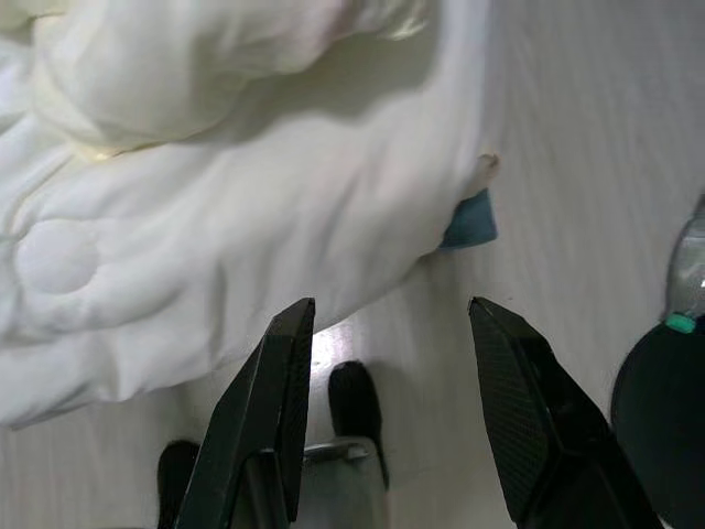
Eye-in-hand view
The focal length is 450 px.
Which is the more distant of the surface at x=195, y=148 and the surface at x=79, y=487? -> the surface at x=79, y=487
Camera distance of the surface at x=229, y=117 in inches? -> about 7.1 inches
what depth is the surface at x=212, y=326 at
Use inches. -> about 8.9 inches
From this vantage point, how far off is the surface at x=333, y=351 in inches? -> about 23.1 inches
